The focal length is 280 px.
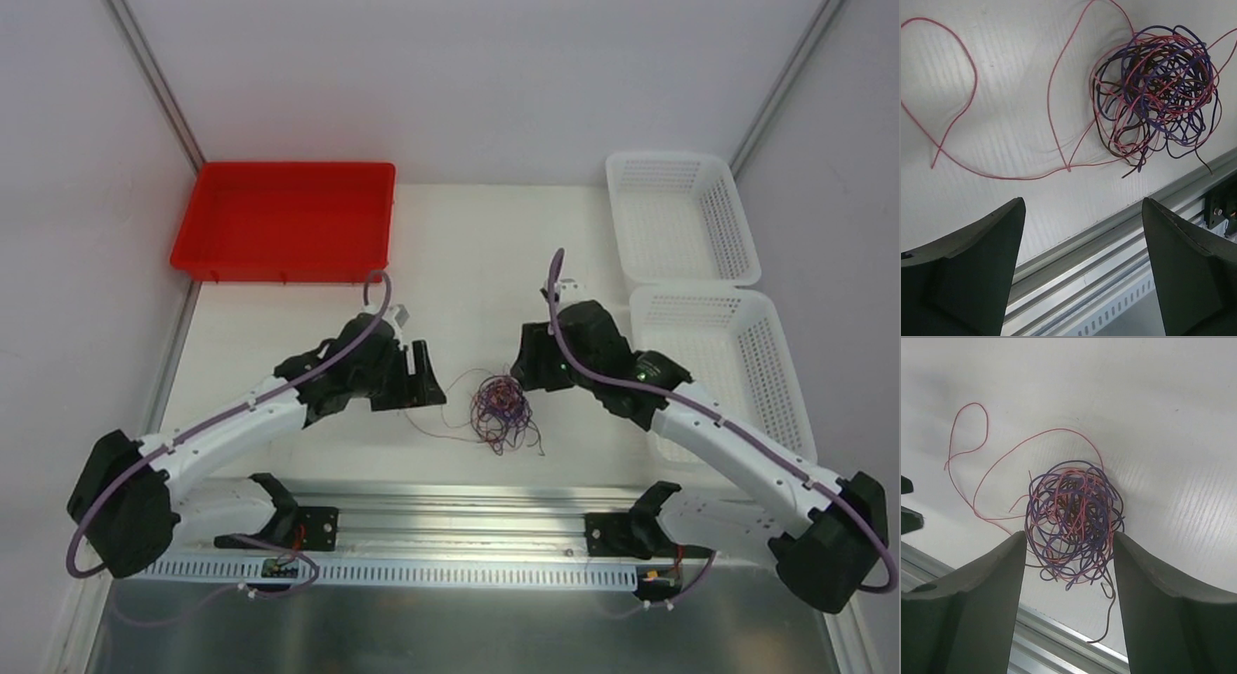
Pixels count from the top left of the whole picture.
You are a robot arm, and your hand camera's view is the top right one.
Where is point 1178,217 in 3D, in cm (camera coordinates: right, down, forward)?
(4.3, 2.0, 10.7)

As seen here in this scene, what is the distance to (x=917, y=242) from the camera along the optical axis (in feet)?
0.693

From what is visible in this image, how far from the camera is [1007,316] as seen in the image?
0.919 feet

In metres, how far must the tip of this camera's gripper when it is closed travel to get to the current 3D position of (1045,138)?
0.103

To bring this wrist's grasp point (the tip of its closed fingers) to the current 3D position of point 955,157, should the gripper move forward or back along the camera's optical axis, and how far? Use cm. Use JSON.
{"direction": "forward", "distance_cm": 5.7}

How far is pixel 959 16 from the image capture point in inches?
7.14

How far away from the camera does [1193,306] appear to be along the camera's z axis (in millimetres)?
77

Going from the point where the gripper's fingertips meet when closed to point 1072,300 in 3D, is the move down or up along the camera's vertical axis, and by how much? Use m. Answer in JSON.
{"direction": "down", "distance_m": 0.137}

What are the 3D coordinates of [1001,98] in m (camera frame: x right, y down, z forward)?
(-0.052, -0.052, 0.209)

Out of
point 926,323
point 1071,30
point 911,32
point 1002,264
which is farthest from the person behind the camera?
point 1071,30

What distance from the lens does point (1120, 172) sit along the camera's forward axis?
296mm

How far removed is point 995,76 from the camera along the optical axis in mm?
203

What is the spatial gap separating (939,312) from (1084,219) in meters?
0.232

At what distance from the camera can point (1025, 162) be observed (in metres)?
0.235

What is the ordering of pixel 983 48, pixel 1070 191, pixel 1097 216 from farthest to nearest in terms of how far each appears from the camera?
pixel 1097 216
pixel 1070 191
pixel 983 48

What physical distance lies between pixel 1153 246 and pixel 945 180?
0.518 ft

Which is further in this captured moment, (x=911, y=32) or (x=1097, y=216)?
(x=1097, y=216)

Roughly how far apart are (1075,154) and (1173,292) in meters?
0.178

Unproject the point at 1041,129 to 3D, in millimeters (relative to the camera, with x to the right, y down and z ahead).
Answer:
(-25, -33, 234)

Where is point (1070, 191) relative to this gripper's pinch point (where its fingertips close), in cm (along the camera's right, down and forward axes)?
(-0.1, 0.3, 12.2)

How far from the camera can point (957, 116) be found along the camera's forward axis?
0.198 metres

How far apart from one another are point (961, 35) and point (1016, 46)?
0.123 ft

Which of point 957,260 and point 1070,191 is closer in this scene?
point 957,260

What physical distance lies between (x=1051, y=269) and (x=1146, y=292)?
0.614ft

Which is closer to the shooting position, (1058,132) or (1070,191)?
(1058,132)

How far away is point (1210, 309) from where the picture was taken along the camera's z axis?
0.216 feet

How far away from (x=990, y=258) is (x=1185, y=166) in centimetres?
31.7
